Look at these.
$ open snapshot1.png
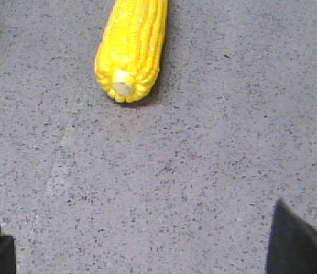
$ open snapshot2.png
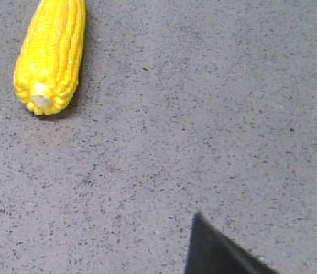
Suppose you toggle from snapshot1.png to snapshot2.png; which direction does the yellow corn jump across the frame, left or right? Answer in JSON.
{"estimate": "left"}

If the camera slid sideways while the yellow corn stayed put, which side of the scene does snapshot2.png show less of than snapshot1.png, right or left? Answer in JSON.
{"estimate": "left"}

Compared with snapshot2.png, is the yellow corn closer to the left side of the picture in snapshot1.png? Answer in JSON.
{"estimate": "no"}

